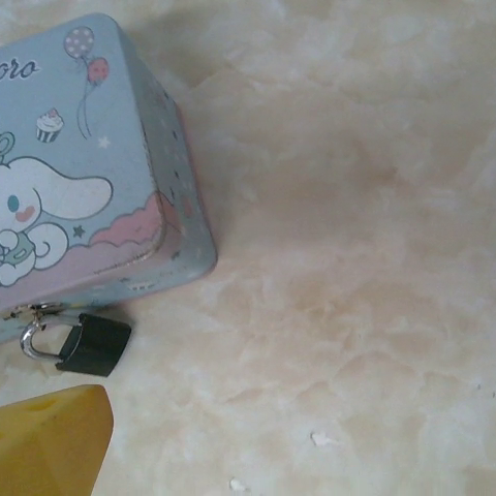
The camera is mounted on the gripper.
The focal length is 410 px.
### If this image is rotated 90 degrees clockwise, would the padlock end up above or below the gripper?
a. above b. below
a.

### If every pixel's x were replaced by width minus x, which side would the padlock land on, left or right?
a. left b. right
b.

